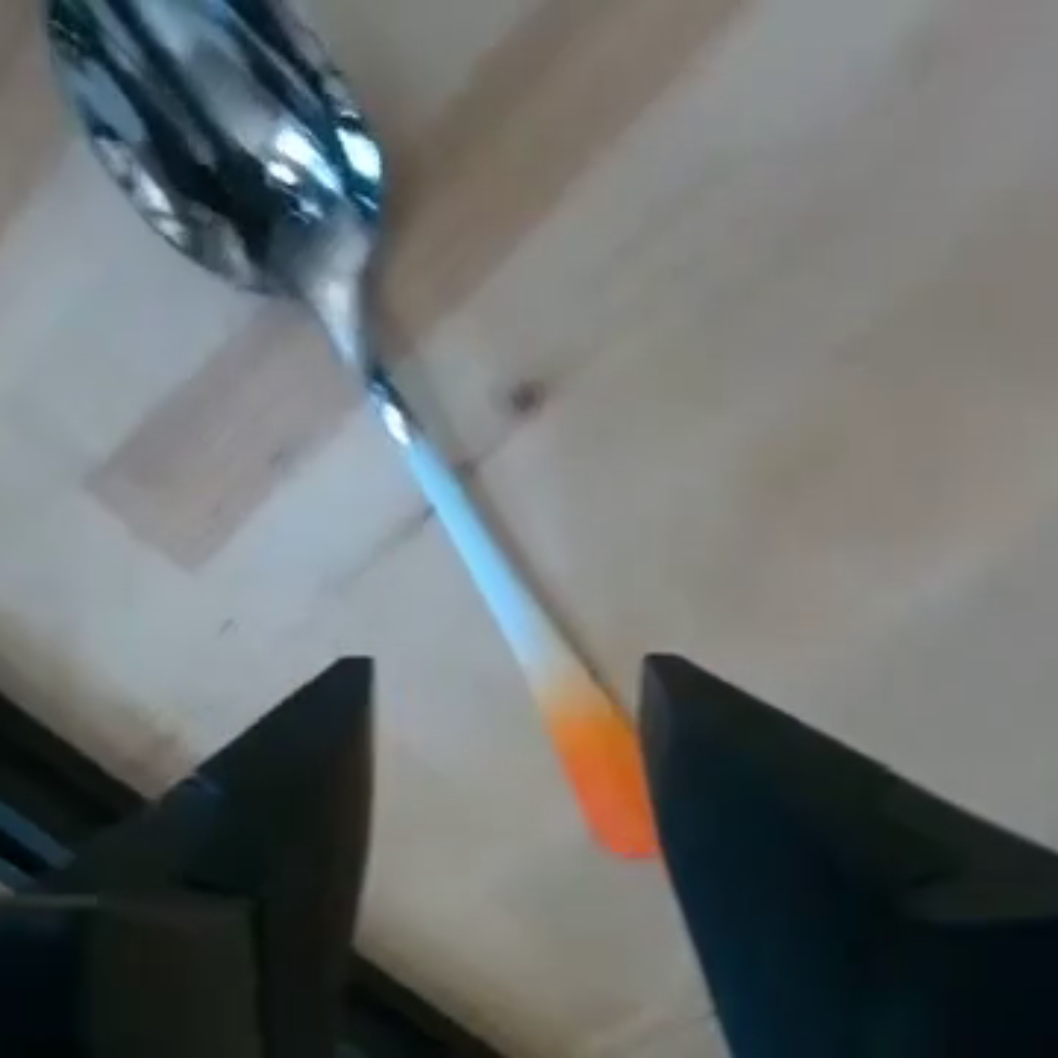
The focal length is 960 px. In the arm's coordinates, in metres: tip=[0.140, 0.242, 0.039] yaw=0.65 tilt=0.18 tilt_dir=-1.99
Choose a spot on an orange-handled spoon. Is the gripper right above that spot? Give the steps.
Orange-handled spoon: at (486, 562)
Where the gripper would land: (541, 536)
Error right in the image ≈ -0.009 m
Error up in the image ≈ -0.005 m
Image right, in the arm's axes = (cos(yaw), sin(yaw)) = (cos(0.65), sin(0.65)) = (0.796, 0.605)
Image up, in the arm's axes = (-sin(yaw), cos(yaw)) = (-0.605, 0.796)
Move = error right * image right + error up * image up = -0.009 * (0.796, 0.605) + (-0.005) * (-0.605, 0.796) = (-0.004, -0.009) m
Target = tip + move = (0.140, 0.242) + (-0.004, -0.009) = (0.136, 0.233) m
Distance to move = sqrt((-0.004)^2 + (-0.009)^2) = 0.010 m
Lined up (within 0.02 m)? 0.010 < 0.02, so yes
